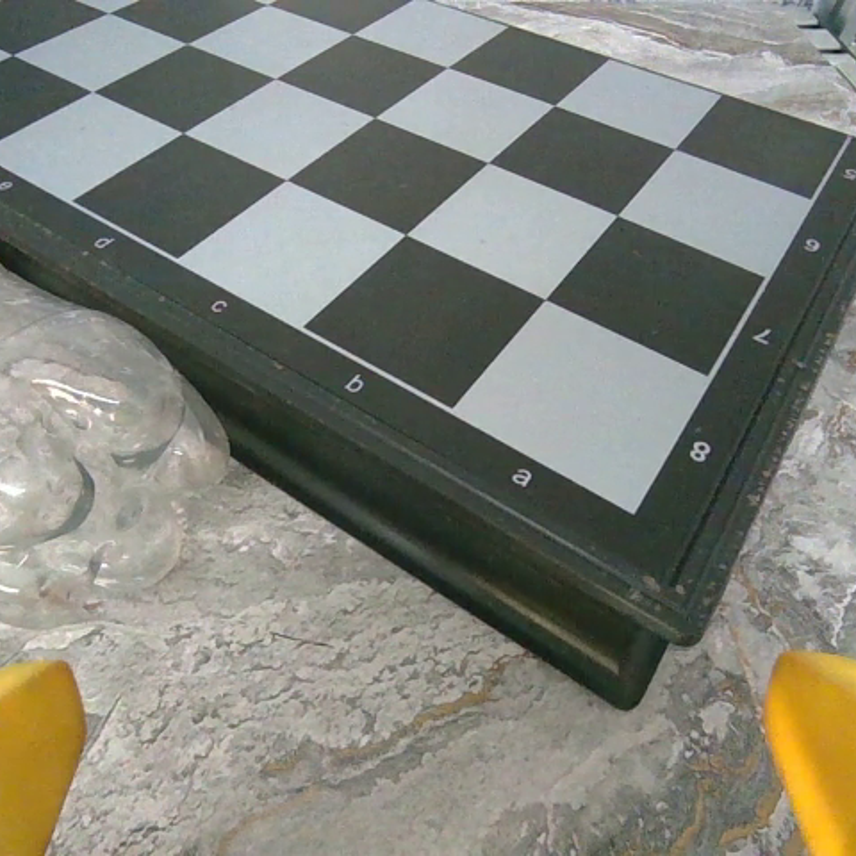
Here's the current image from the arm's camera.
the black-and-white checkerboard at (380, 214) depth estimate	18.0 cm.
offset from gripper axis to the black-and-white checkerboard at (380, 214)	1.0 cm to the left, then 4.5 cm up.
